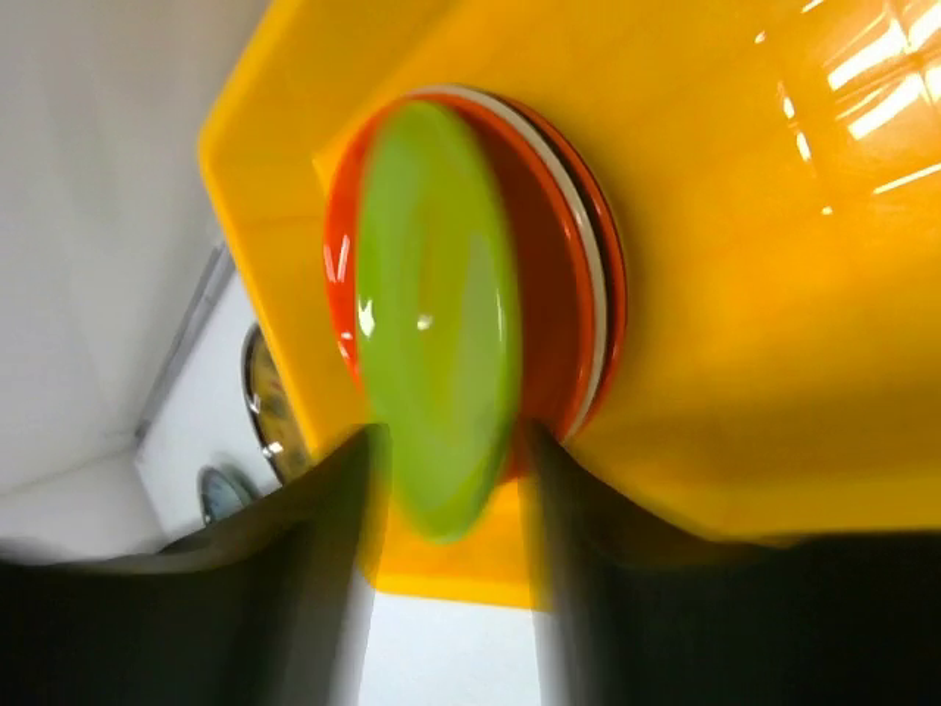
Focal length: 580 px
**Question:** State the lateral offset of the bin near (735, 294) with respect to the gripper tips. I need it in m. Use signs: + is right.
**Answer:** +0.090

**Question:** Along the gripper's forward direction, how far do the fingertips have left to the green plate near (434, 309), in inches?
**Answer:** 1.7

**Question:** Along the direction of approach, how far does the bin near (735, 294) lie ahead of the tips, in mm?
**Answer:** 54

